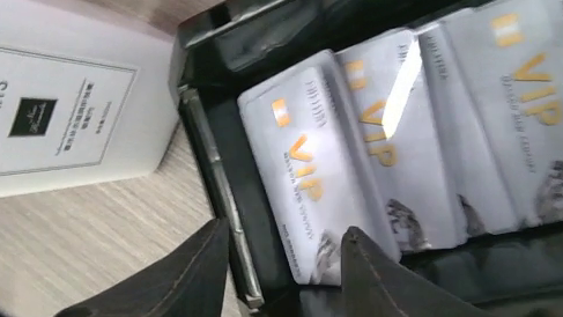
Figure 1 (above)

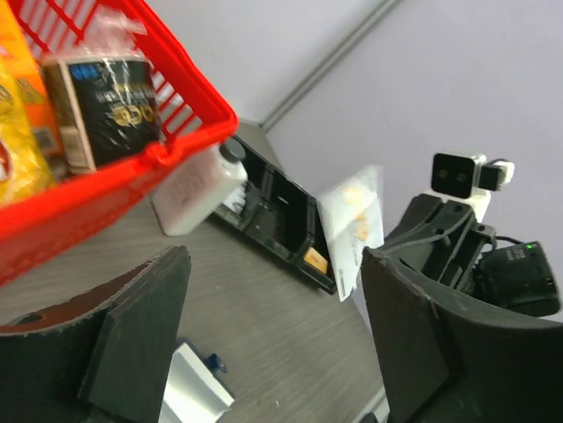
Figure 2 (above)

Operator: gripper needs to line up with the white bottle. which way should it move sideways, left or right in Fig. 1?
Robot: left
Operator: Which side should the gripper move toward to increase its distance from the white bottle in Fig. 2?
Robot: right
